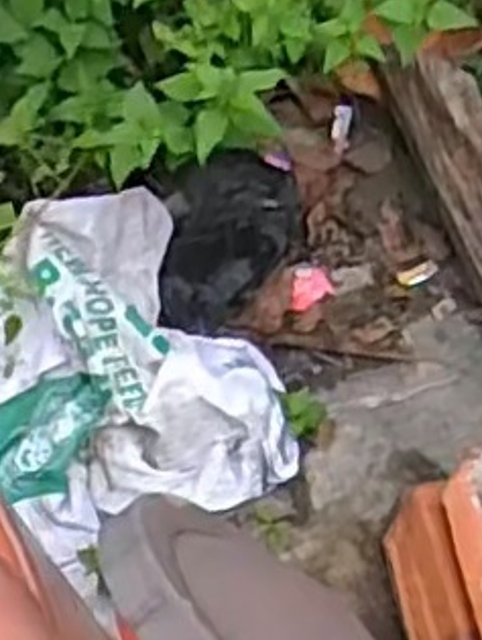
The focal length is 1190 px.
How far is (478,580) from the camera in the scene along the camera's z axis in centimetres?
135.8

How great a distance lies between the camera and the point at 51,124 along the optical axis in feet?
4.869

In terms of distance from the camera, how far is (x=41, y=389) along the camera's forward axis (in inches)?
63.51

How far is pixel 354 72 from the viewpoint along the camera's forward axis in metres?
1.800

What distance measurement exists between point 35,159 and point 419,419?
0.588m

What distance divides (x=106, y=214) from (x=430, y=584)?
0.644 meters

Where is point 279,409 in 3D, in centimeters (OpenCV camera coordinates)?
(5.0, 11.7, 155.0)

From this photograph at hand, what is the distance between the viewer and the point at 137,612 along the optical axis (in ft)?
3.450

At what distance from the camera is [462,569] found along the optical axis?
4.526 feet

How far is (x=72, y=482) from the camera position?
5.115 ft

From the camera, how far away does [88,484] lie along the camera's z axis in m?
1.560

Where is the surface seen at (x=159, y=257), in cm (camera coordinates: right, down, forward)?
(-11.0, -8.4, 169.0)

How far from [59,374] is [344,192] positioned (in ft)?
1.691

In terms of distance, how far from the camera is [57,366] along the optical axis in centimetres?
153.2

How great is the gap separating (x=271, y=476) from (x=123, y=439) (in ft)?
0.651

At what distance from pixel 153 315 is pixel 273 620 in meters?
0.594

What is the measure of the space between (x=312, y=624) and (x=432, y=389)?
53.3 cm

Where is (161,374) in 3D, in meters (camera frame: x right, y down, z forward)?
(-0.101, 0.072, 1.556)
